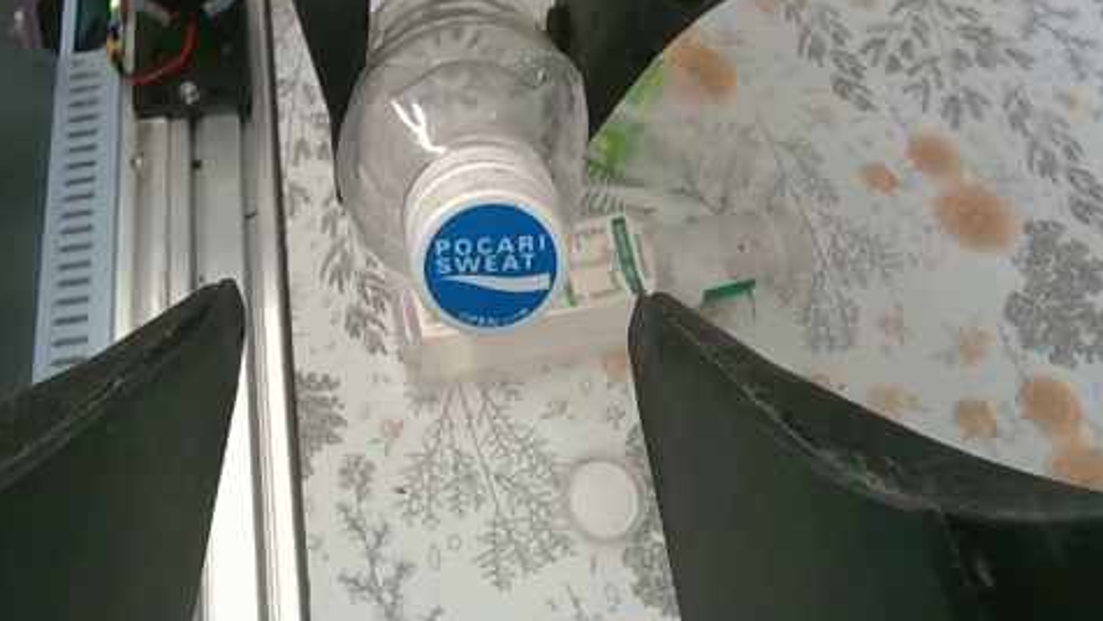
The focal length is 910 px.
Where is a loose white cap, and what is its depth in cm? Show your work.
Location: (603, 501)
Endpoints: (602, 459), (602, 541)
Size in pixels = 541 - 459 = 82 px
Real size ≈ 3.7 cm
Distance = focal length · real size / size in pixels = 910 · 3.7 / 82 = 41.1 cm
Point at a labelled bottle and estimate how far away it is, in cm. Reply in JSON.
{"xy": [626, 274], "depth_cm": 42.9}
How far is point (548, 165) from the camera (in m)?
0.196
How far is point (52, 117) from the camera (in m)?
0.550
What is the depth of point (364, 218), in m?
0.209
